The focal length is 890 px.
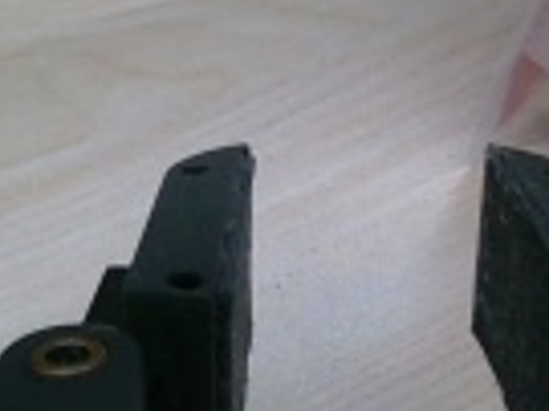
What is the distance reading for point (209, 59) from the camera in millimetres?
196

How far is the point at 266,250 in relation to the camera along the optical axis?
0.169 metres

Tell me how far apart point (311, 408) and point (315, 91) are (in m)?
0.073

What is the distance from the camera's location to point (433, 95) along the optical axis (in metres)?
0.195

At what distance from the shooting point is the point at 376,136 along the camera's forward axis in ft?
0.613

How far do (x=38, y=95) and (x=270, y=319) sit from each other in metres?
0.070

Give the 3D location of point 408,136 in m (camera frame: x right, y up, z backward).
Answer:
(0.029, 0.015, -0.188)

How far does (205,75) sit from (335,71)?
0.029m

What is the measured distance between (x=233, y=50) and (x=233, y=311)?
122 millimetres

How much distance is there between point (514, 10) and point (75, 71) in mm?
105

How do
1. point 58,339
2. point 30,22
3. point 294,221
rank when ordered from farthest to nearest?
point 30,22, point 294,221, point 58,339

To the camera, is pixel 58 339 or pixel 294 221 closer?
pixel 58 339

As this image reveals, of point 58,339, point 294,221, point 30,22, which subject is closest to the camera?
point 58,339

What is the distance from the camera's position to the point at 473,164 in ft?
0.605

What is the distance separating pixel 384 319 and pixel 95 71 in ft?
0.271

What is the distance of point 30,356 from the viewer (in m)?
0.076

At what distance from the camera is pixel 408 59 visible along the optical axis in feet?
0.659

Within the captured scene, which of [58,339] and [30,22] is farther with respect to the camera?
[30,22]

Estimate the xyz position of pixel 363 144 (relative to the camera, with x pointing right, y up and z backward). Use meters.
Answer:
(0.019, 0.013, -0.185)

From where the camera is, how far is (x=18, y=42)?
19.5 cm

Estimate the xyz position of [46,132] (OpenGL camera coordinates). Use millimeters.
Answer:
(-46, 15, -181)

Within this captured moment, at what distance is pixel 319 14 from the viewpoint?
0.207 m
